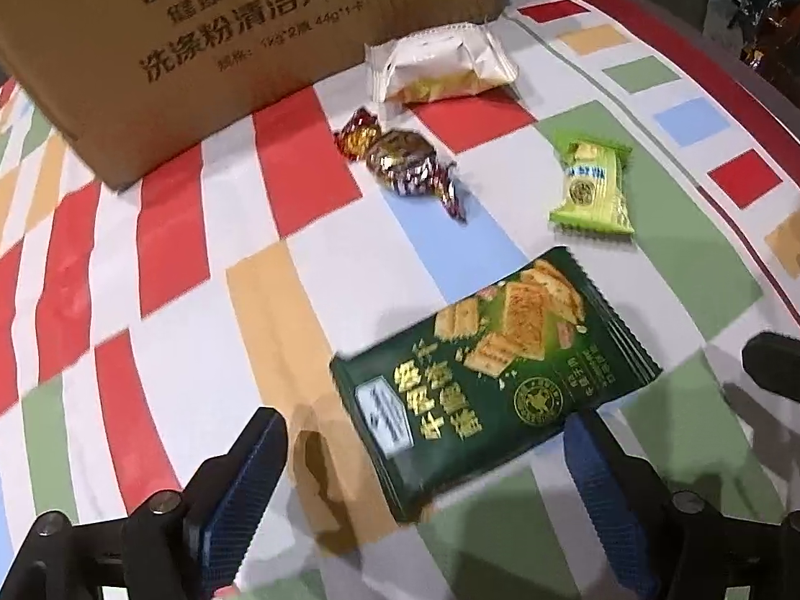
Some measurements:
Prompt: A horizontal scan of the image sees the light green packet at (593, 187) before the foil-wrapped candy at (406, 162). At which edge, left or right, does the scan finish?
(A) right (B) left
Response: (B)

Prompt: Suppose the picture is spun 180°: on which side of the light green packet at (593, 187) does the foil-wrapped candy at (406, 162) land, left or right?
(A) left (B) right
Response: (B)

